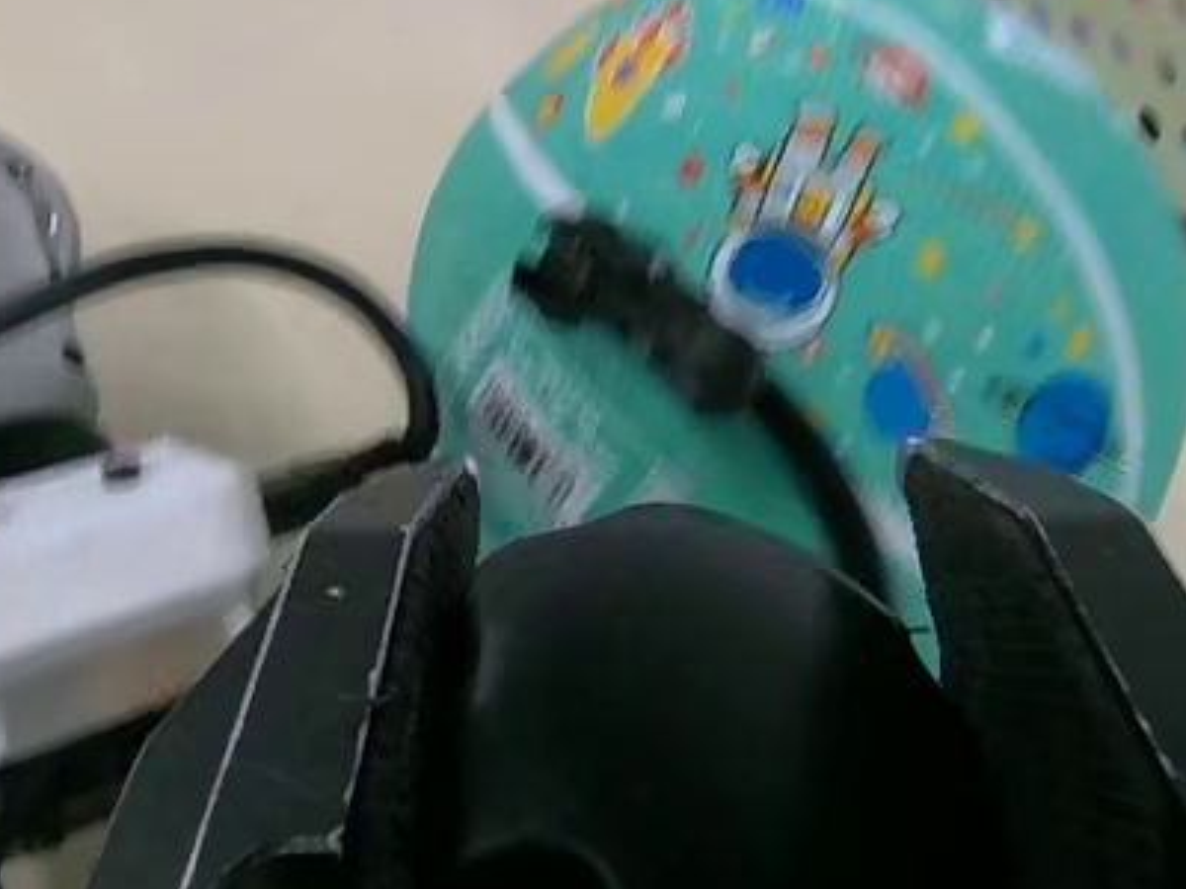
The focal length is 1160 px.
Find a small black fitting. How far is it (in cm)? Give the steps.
Location: (591, 274)
Opposite edges: (547, 237), (861, 504)
Span in the image = sqrt((861 - 547)^2 + (504 - 237)^2) = 412 px
Physical span ≈ 6.9 cm
Distance = focal length * physical span / span in the image = 1160 * 6.9 / 412 = 19.4 cm
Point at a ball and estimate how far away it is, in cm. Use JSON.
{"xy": [813, 280], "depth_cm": 19.6}
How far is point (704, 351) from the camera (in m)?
0.183
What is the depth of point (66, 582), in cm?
15.7
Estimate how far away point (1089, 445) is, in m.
0.210
